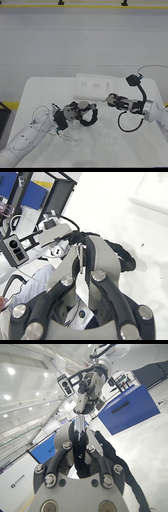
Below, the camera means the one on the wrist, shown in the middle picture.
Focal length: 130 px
Tell me the distance between the camera and the flat silver key at [80, 260].
Options: 11.4cm | 16.8cm
11.4cm
Say the depth of the spot at [24, 251].
Options: 6.7cm | 13.9cm | 60.1cm | 28.9cm
28.9cm
depth of the spot at [3, 210]
Options: 194.6cm | 99.8cm | 379.2cm | 51.2cm
99.8cm
If you measured straight from the spot at [34, 214] to the flat silver key at [80, 260] with a ruler, what would you get?
Options: 587.5cm | 289.9cm
289.9cm
I'm trying to figure out if the spot at [41, 236] or the spot at [34, 214] is closer to the camera. Which?
Options: the spot at [41, 236] | the spot at [34, 214]
the spot at [41, 236]
